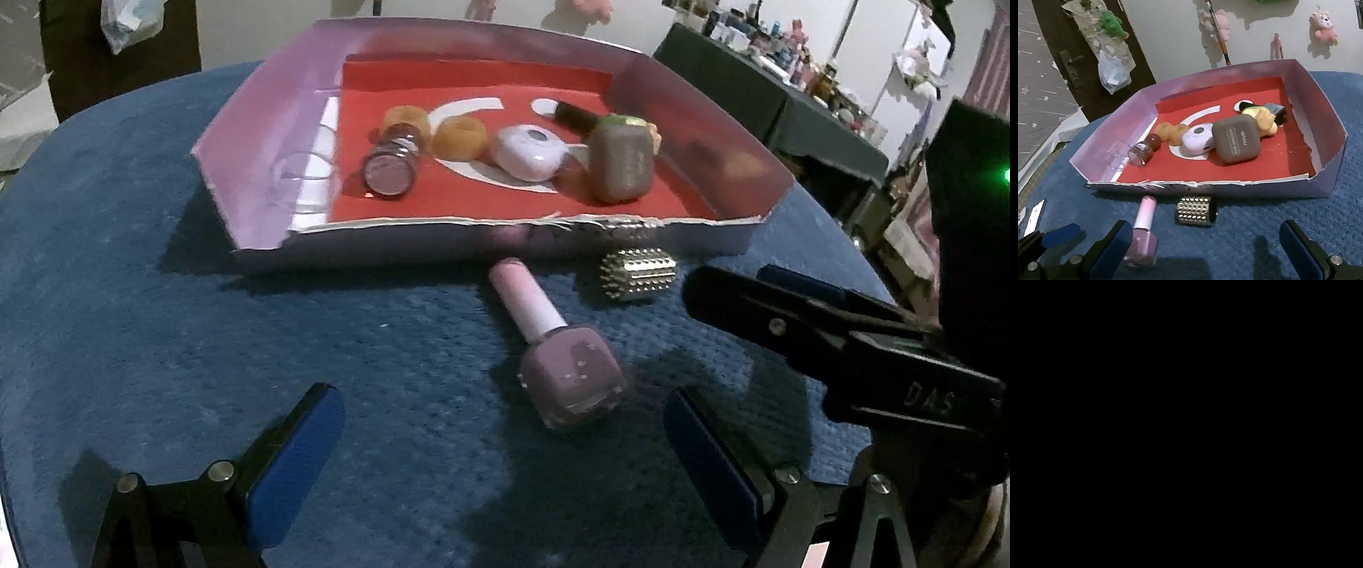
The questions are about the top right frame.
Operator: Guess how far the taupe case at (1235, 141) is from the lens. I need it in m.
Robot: 0.185 metres
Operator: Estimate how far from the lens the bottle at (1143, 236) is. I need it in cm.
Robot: 14.1 centimetres
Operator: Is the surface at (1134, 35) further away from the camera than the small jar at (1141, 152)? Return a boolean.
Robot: true
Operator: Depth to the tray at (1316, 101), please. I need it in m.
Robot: 0.158 metres
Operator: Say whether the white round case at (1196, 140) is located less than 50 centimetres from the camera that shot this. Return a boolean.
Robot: true
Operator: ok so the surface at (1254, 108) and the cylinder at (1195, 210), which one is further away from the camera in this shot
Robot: the surface at (1254, 108)
